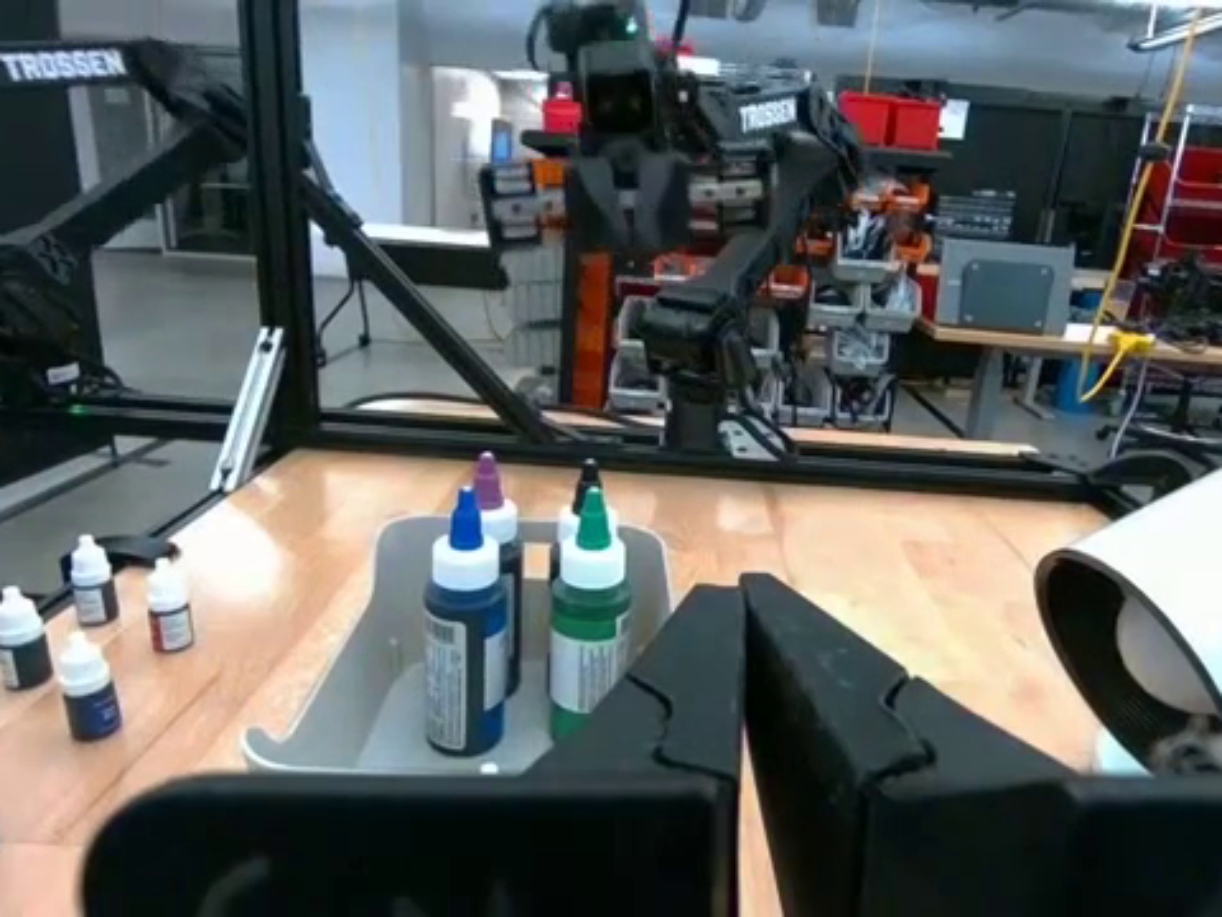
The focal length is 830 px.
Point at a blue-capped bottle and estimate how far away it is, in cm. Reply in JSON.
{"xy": [464, 599], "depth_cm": 33.6}
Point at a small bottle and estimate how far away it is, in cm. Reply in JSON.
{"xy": [19, 625], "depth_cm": 37.9}
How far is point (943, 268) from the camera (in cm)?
218.3
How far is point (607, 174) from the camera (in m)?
0.489
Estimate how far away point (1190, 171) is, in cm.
361.6
